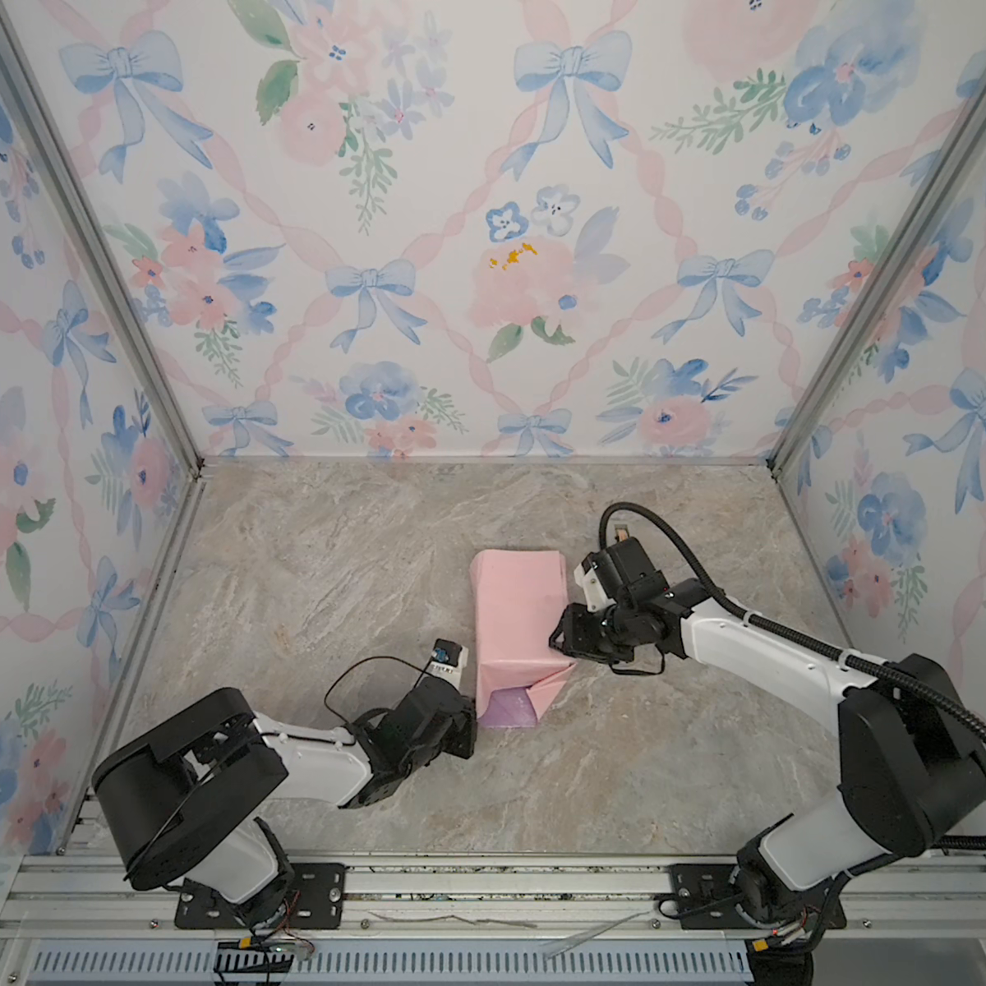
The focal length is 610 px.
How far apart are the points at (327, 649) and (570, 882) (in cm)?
47.7
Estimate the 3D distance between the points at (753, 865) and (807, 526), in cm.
74.3
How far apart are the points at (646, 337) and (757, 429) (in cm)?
34.8
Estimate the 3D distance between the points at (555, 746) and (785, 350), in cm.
80.1
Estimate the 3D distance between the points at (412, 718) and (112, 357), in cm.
78.0
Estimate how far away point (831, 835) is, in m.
0.557
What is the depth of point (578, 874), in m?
0.786
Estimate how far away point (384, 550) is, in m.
1.106
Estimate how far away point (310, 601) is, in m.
1.038
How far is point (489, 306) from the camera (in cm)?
103.6
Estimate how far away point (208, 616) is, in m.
1.014
